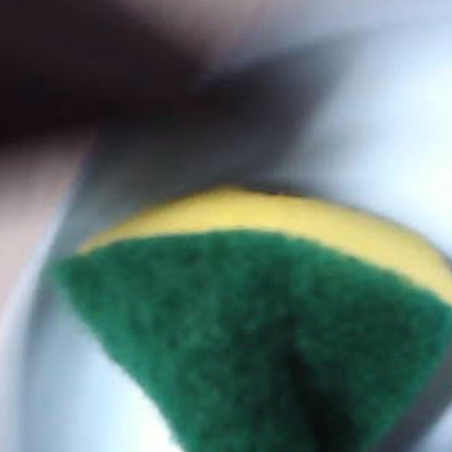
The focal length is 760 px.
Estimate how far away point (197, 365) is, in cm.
10.6
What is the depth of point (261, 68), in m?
0.16
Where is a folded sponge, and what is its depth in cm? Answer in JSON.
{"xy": [269, 350], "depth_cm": 10.9}
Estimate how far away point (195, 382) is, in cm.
10.6
